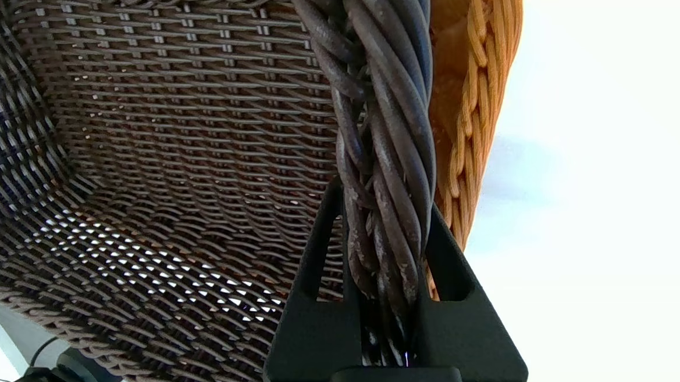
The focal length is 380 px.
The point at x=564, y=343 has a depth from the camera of 312 millimetres.
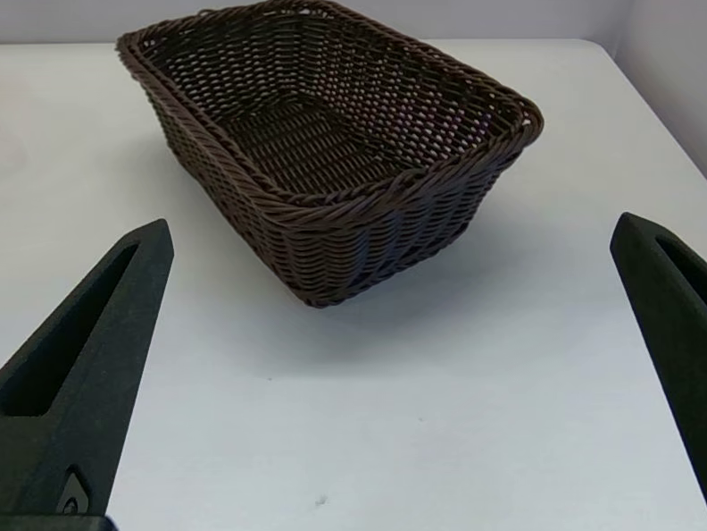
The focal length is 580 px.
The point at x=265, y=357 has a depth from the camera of 341 millimetres.
